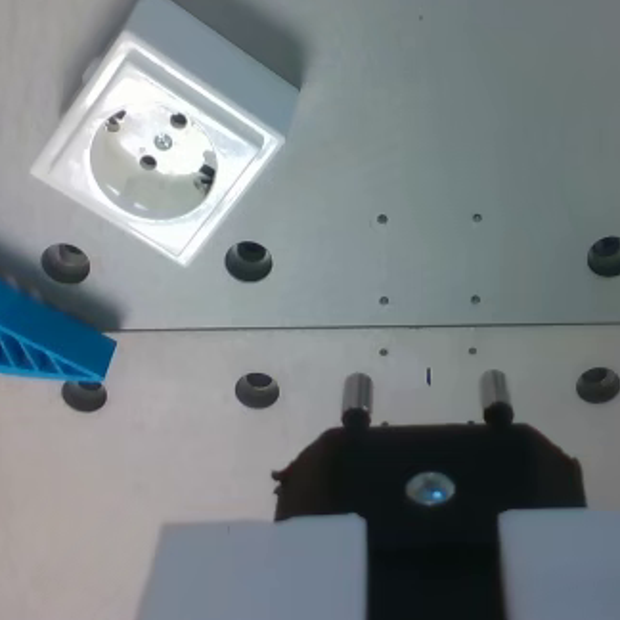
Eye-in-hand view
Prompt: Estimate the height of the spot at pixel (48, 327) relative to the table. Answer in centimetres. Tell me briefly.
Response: It's 2.0cm up.

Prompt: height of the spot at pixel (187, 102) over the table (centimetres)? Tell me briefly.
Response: Its height is 4.9cm.

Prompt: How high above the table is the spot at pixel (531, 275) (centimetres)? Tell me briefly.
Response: It's 0.0cm up.

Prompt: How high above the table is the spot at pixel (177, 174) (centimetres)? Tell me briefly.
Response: It's 3.3cm up.

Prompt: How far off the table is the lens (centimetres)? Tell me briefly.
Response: It's 39.3cm up.

